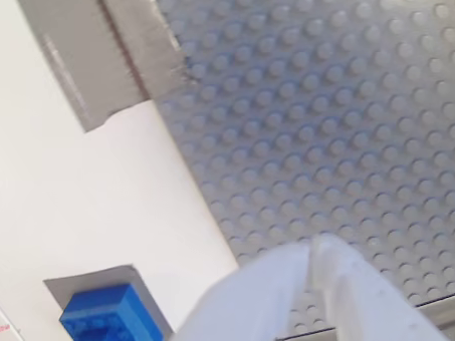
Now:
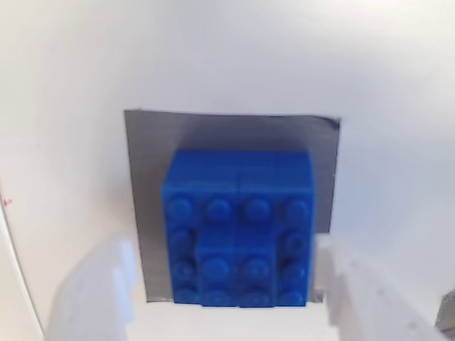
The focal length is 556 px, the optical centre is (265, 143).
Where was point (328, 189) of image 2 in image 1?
[151, 299]
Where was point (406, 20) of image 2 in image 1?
[136, 207]
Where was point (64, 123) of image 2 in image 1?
[24, 290]
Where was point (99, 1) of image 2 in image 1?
[9, 233]
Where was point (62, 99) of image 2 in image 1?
[17, 279]
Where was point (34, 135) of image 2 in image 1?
[15, 297]
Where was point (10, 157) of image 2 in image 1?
[10, 309]
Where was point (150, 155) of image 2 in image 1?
[64, 298]
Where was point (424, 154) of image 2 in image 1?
[189, 271]
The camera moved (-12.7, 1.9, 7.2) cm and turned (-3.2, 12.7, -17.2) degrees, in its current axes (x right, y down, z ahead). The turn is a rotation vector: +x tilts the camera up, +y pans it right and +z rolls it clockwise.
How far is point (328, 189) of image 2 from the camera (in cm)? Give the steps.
In image 1: (151, 299)
Lens distortion: too large to triangulate
Depth ≈ 13.5 cm
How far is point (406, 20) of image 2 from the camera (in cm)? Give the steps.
In image 1: (136, 207)
Lens distortion: too large to triangulate
Depth ≈ 11.7 cm
